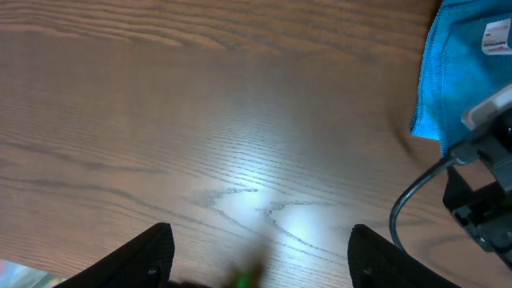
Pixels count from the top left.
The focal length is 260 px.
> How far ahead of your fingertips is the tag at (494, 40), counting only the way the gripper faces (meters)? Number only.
0.198
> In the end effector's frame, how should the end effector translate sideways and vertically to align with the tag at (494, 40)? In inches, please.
right: 9.0 / up: 2.1
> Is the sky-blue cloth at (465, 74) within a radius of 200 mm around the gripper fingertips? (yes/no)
No.
